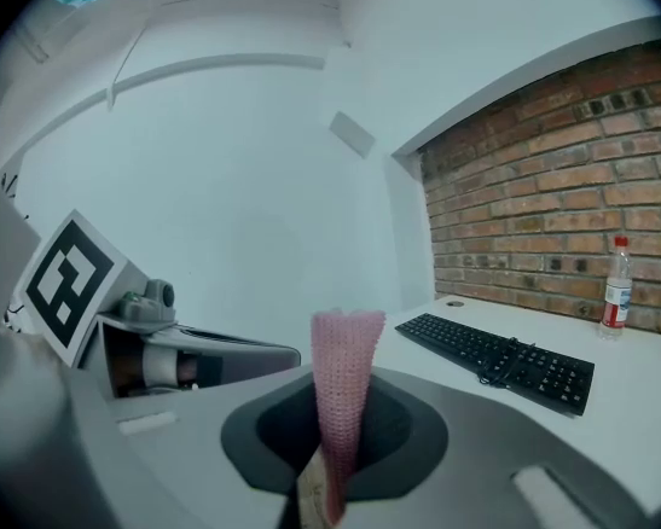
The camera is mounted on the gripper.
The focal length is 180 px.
In camera coordinates, the pink cloth located at (346, 360) has a depth of 7 cm.
The surface at (374, 152) has a depth from the camera of 78 cm.
Between the surface at (266, 240) and the surface at (487, 310), the nearer to the camera turns out to be the surface at (487, 310).
Of the surface at (491, 263) and the surface at (306, 338), the one nearer the lens is the surface at (491, 263).
